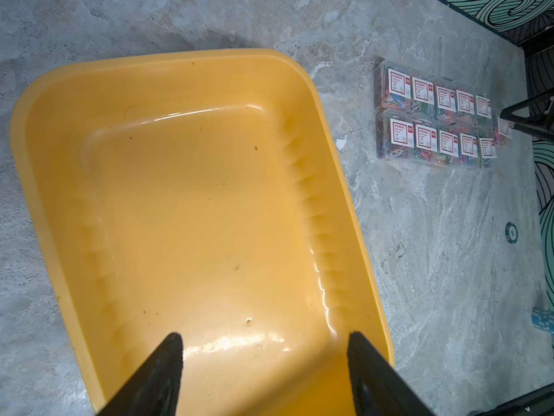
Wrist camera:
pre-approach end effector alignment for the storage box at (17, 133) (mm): 159 left, 56 up
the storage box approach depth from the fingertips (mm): 96
